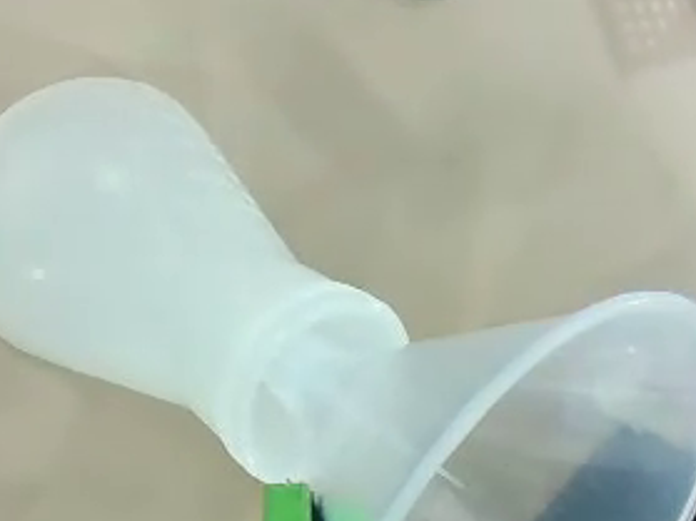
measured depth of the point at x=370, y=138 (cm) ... 39.0
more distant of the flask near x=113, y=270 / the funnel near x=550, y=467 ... flask
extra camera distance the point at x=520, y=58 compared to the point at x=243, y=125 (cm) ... 7.3
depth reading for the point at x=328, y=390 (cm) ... 16.8
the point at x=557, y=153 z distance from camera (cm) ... 46.0
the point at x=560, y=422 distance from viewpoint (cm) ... 18.2
